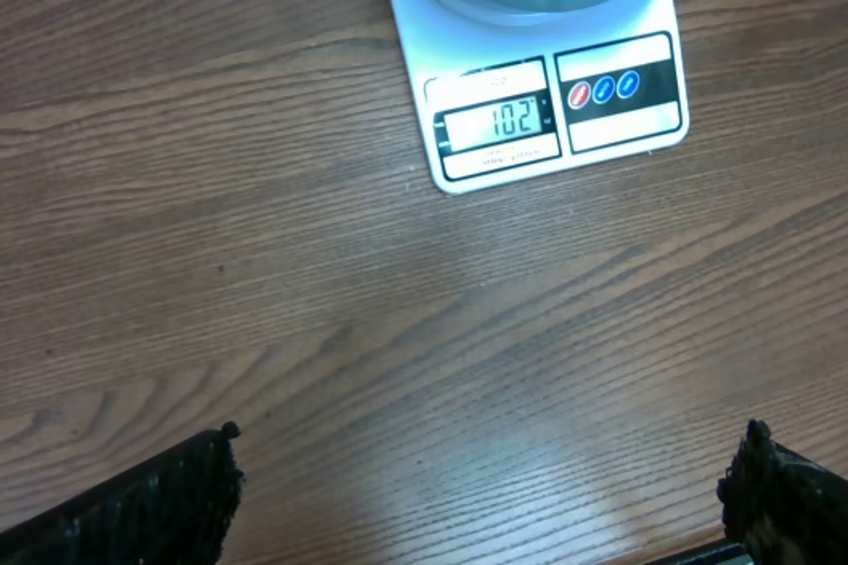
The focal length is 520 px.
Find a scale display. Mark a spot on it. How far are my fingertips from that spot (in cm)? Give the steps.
Where the fingertips would meet: at (487, 461), depth ≈ 9.5 cm
Scale display: at (508, 121), depth ≈ 29.2 cm
Ahead = object depth - fingertip depth = 29.2 - 9.5 = 19.7 cm
Right of the fingertips ≈ 1.0 cm
Down from the fingertips ≈ -12.1 cm
Straight-line distance = sqrt(ahead^2 + right^2 + down^2) = sqrt(19.7^2 + 1.0^2 + (-12.1)^2) = 23.1 cm
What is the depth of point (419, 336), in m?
0.315
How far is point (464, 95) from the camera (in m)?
0.286
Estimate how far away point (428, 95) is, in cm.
28.4
